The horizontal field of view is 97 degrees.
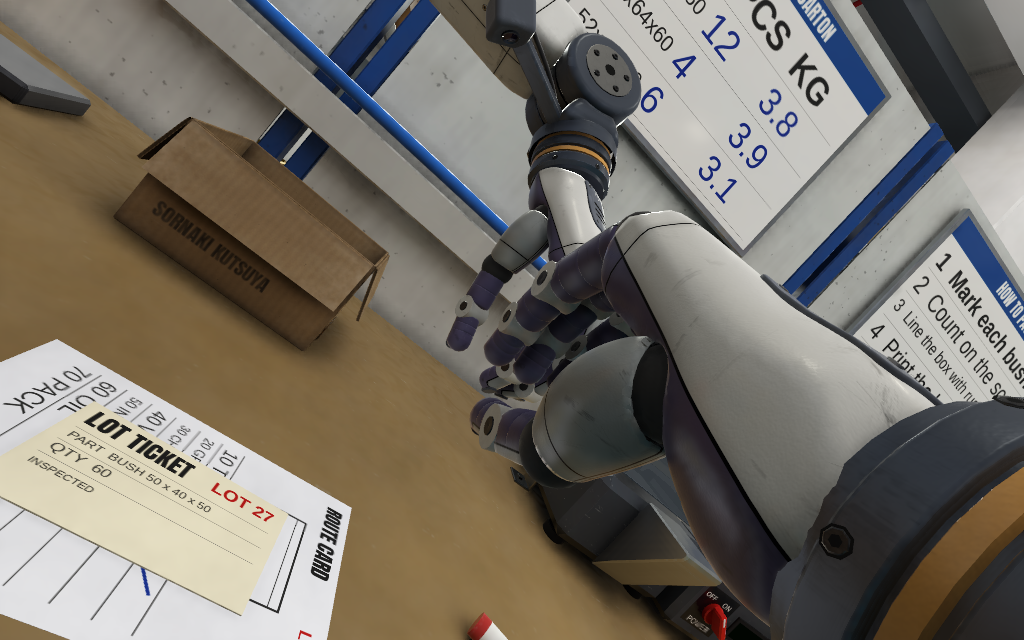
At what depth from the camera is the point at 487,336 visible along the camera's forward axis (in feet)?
2.952

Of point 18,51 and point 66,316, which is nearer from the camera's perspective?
point 66,316

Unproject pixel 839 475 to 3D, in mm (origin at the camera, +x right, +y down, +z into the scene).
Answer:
(45, 21, 63)

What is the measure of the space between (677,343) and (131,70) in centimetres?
95.0

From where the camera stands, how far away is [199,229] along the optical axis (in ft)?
1.451

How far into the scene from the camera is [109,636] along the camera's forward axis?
0.177 m

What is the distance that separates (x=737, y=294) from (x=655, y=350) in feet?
0.066

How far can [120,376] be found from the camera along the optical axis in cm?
28.4

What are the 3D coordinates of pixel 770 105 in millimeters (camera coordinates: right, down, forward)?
(488, -405, 864)

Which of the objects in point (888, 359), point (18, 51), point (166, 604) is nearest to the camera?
point (888, 359)

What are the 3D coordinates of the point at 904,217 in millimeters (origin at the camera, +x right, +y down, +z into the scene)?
(852, -223, 994)

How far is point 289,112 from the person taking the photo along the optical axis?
2.466 ft

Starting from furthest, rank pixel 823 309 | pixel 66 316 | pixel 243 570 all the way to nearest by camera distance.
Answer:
pixel 823 309 → pixel 66 316 → pixel 243 570

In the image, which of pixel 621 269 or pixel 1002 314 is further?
pixel 1002 314

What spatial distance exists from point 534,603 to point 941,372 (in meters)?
1.213

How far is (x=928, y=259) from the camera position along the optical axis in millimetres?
1006

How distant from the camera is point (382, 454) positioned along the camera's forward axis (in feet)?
1.433

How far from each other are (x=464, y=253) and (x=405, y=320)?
0.586 feet

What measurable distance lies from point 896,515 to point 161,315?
448mm

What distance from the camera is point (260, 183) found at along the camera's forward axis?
43.7 centimetres

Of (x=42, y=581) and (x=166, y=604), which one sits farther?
(x=166, y=604)

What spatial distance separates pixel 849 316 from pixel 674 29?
2.389ft

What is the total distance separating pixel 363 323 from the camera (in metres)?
0.715
